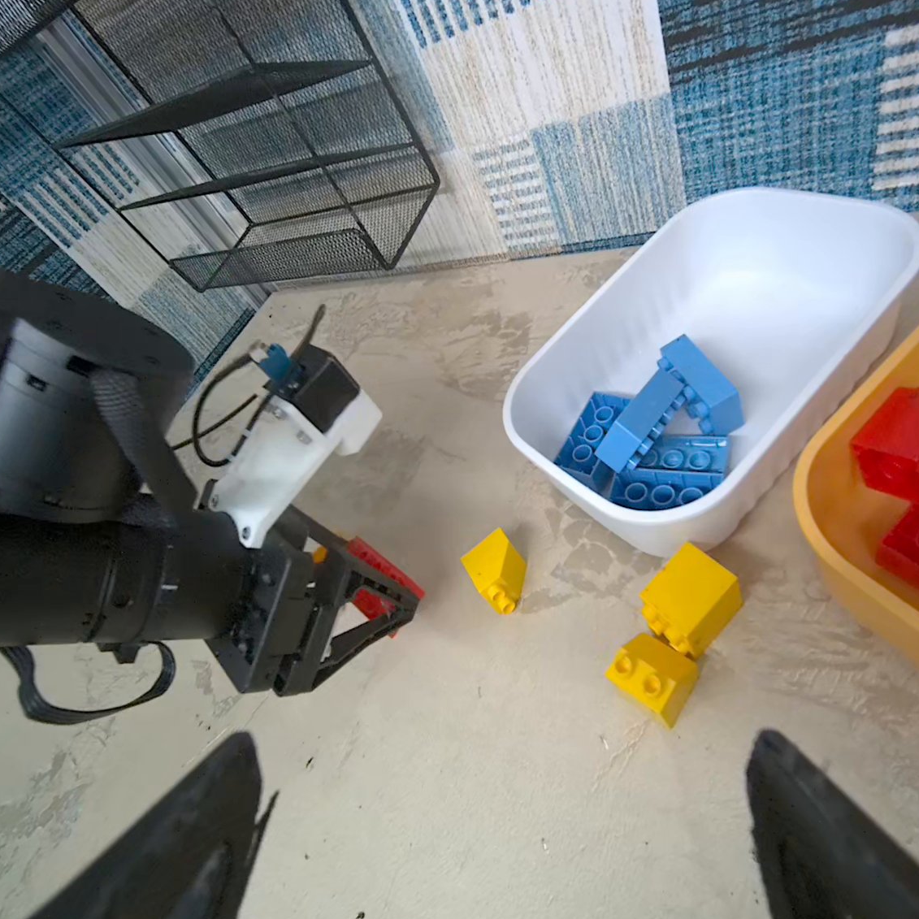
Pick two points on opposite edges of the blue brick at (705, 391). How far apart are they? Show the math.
Real span ~ 6.8 cm
Opposite edges: (672, 341), (732, 430)
Span in the image = sqrt((732 - 672)**2 + (430 - 341)**2) = 107 px
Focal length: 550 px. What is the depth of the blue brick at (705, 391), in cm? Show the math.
Distance = focal length * real span / span in the image = 550 * 6.8 / 107 = 35.0 cm
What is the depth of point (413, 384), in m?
0.527
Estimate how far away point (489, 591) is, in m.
0.325
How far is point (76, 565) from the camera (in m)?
0.200
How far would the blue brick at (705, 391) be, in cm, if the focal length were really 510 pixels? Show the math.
Distance = focal length * real span / span in the image = 510 * 6.8 / 107 = 32.4 cm
